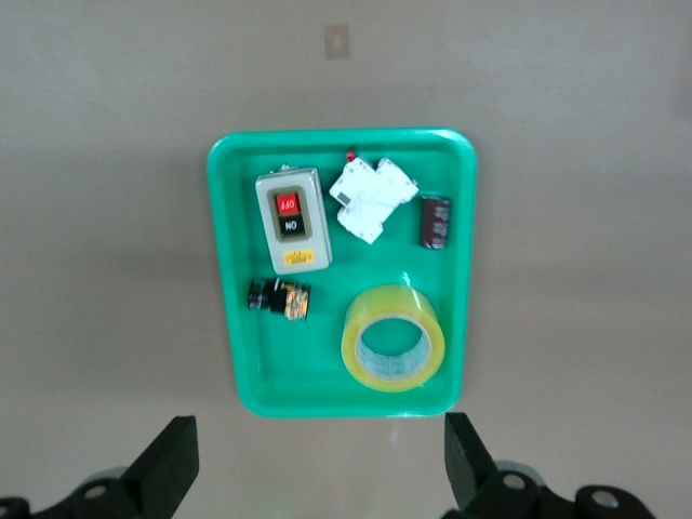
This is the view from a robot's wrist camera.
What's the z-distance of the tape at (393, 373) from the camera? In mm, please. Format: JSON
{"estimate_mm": 472}

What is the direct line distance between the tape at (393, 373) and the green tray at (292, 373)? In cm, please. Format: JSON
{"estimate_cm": 12.9}

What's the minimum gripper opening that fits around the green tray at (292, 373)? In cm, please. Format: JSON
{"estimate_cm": 26.2}

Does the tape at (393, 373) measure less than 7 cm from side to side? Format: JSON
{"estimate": false}

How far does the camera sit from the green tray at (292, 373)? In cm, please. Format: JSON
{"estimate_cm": 52.0}

